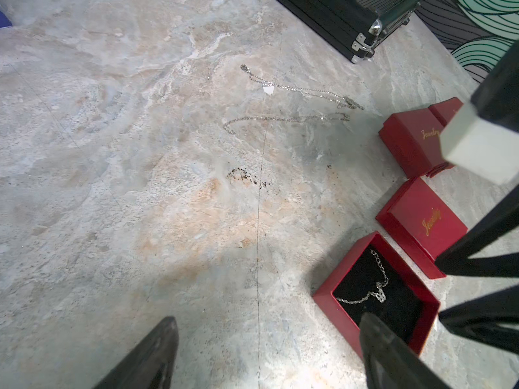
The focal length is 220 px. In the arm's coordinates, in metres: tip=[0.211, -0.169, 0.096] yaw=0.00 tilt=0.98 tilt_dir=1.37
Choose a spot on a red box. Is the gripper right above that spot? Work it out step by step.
Red box: pixel (422, 224)
Going straight down, the gripper lands at: (236, 321)
Gap right in the image ≈ 0.203 m
Gap up in the image ≈ 0.090 m
Image right, in the arm's axes = (cos(yaw), sin(yaw)) = (cos(0.00), sin(0.00)) = (1.000, 0.000)
Image up, in the arm's axes = (-sin(yaw), cos(yaw)) = (0.000, 1.000)
Move = gap right × image right + gap up × image up = 0.203 × (1.000, 0.000) + 0.090 × (0.000, 1.000) = (0.203, 0.090) m
Target = tip + move = (0.211, -0.169) + (0.203, 0.090) = (0.414, -0.079) m
Length of the move = √(0.203² + 0.090²) = 0.222 m
Lined up (within 0.02 m)? 0.222 ≥ 0.02, so no
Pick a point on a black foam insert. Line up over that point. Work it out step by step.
Black foam insert: pixel (399, 311)
Going straight down, the gripper lands at: (236, 321)
Gap right in the image ≈ 0.155 m
Gap up in the image ≈ 0.007 m
Image right, in the arm's axes = (cos(yaw), sin(yaw)) = (cos(0.00), sin(0.00)) = (1.000, 0.000)
Image up, in the arm's axes = (-sin(yaw), cos(yaw)) = (0.000, 1.000)
Move = gap right × image right + gap up × image up = 0.155 × (1.000, 0.000) + 0.007 × (0.000, 1.000) = (0.155, 0.007) m
Target = tip + move = (0.211, -0.169) + (0.155, 0.007) = (0.366, -0.162) m
Length of the move = √(0.155² + 0.007²) = 0.155 m
Lined up already (within 0.02 m)? 0.155 ≥ 0.02, so no
